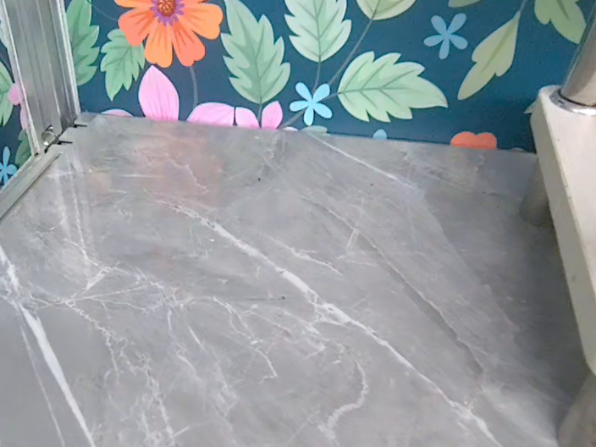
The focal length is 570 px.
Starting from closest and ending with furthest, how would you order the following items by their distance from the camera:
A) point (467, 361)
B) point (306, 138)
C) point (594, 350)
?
1. point (594, 350)
2. point (467, 361)
3. point (306, 138)

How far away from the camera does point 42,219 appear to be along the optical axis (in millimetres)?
331

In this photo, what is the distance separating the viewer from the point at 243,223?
342 millimetres

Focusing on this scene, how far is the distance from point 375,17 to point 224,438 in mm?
316

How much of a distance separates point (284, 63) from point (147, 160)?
0.442 ft

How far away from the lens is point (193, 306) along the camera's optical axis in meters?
0.28

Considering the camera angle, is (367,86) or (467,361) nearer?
(467,361)

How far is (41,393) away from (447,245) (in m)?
0.23

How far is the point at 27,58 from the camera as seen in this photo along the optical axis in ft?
1.49

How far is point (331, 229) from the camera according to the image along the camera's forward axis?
343mm

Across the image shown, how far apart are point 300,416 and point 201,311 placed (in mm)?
75

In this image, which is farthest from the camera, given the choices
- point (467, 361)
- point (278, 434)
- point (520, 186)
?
point (520, 186)

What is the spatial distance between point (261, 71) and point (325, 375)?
27.7 cm

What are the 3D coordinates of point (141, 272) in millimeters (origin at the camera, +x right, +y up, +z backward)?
(-86, -25, -299)

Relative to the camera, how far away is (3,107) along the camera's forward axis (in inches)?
17.60

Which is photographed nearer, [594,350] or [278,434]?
[594,350]

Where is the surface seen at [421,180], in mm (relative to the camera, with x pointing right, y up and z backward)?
(76, 24, -394)

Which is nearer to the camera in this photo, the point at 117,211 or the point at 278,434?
the point at 278,434

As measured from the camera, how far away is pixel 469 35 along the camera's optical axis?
43.6 centimetres

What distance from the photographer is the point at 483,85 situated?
1.479ft

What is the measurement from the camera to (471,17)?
16.96 inches

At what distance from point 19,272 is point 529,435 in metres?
0.26

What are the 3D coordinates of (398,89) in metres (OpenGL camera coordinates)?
(0.070, 0.092, -0.459)
